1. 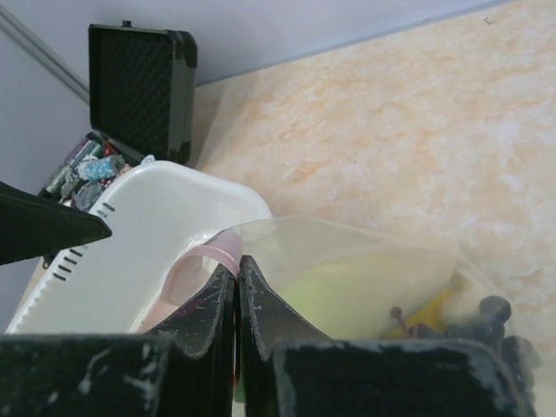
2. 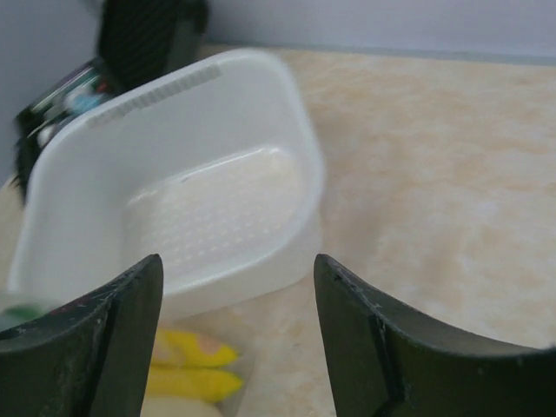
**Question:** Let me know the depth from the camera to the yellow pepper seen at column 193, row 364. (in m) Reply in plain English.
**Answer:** It's about 0.356 m away.

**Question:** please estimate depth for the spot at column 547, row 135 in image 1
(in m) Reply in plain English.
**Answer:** Its depth is about 0.427 m.

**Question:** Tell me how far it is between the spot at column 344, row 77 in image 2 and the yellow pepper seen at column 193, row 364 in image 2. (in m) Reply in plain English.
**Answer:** The distance is about 0.461 m.

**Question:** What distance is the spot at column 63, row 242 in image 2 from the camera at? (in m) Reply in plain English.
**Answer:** About 0.442 m from the camera.

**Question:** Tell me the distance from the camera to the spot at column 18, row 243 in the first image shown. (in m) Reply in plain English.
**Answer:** The spot at column 18, row 243 in the first image shown sits about 0.166 m away.

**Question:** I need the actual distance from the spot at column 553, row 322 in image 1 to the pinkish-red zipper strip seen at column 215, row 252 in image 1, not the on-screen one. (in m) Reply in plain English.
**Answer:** 0.344 m or so.

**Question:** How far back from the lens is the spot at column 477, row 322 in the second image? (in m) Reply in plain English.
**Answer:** It's 0.370 m away.

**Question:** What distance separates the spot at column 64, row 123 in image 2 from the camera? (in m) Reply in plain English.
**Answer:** 0.644 m or so.

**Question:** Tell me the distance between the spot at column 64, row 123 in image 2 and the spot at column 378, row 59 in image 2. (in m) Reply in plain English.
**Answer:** About 0.544 m, straight-line.

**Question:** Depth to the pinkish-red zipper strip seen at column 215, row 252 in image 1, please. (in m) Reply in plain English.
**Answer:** 0.134 m, roughly.

